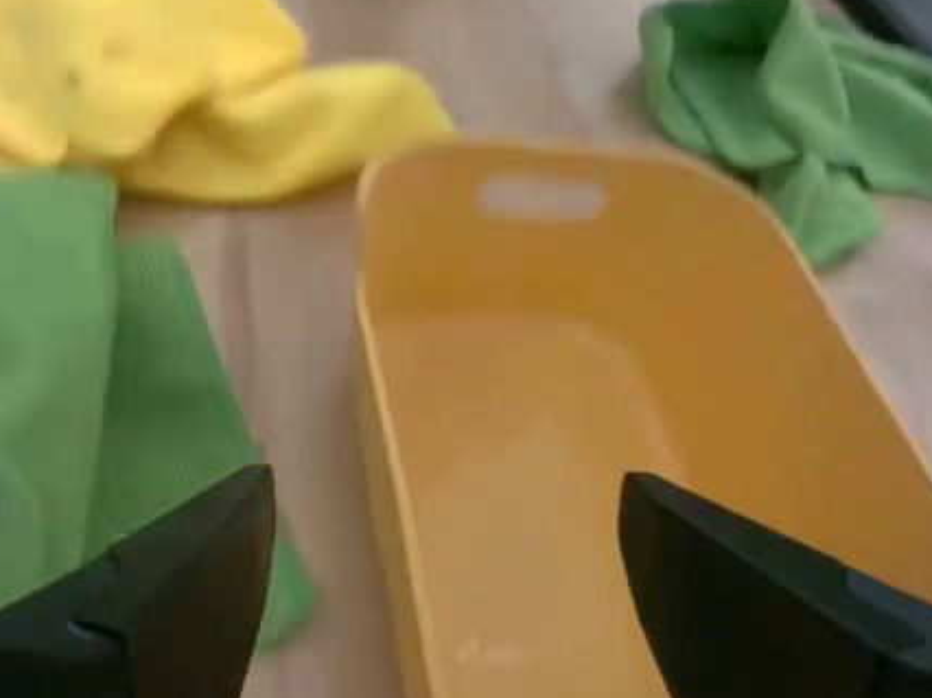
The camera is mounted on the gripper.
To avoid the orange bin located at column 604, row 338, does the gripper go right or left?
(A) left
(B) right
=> (A)
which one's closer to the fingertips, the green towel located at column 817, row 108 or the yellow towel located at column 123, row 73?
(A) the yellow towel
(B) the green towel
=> (A)
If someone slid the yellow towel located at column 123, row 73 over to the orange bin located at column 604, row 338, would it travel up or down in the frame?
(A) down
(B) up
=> (A)
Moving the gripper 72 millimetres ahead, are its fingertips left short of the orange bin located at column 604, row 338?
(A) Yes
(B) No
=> (A)
